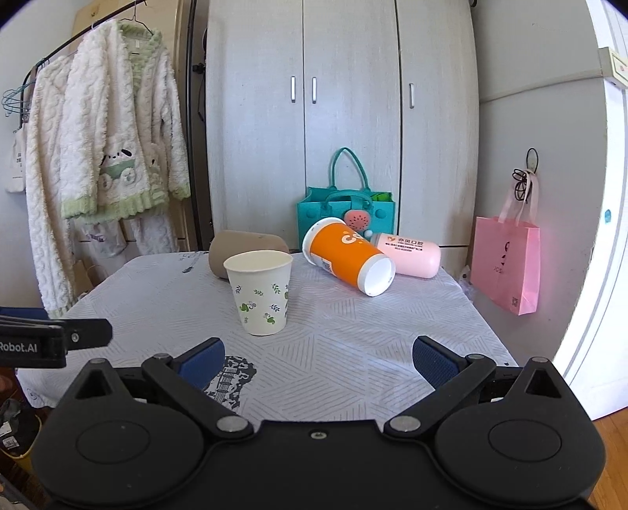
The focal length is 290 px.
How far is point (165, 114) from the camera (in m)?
0.774
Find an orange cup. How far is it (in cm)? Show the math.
Location: (332, 245)
Opposite edges: (307, 231), (392, 279)
Apparent size = √((392 − 307)² + (279 − 231)²) = 98 px
True size ≈ 15.1 cm
Distance from the camera = focal length × true size ÷ apparent size = 290 × 15.1 ÷ 98 = 44.7 cm
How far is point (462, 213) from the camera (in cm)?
109.2
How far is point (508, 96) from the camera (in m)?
0.737
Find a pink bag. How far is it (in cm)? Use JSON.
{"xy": [506, 246], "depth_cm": 78.9}
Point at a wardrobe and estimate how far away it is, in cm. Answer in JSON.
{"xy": [306, 78], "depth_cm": 85.0}
